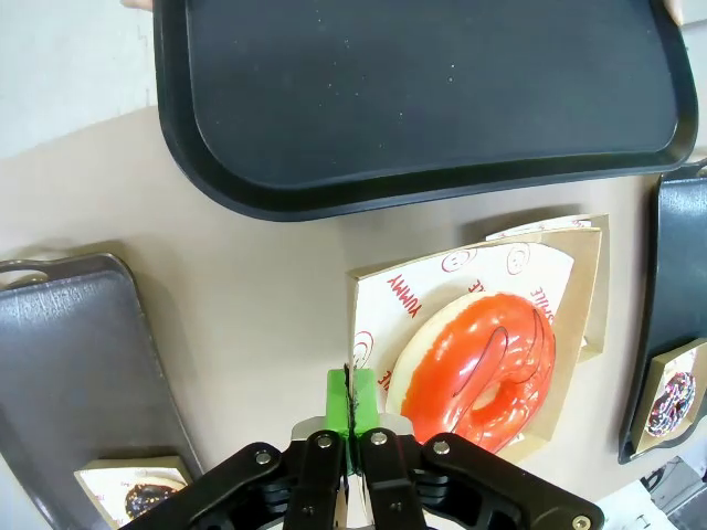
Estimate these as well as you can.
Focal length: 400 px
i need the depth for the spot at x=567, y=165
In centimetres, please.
Close to 30 centimetres.
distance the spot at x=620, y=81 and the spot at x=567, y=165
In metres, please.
Roughly 0.12 metres in a straight line.
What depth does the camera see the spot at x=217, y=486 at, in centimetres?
Roughly 8 centimetres from the viewpoint.
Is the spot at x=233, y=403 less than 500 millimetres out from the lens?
Yes
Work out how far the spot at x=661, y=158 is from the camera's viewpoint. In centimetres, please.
About 31 centimetres.
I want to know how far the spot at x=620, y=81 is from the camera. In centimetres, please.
The spot at x=620, y=81 sits about 29 centimetres away.
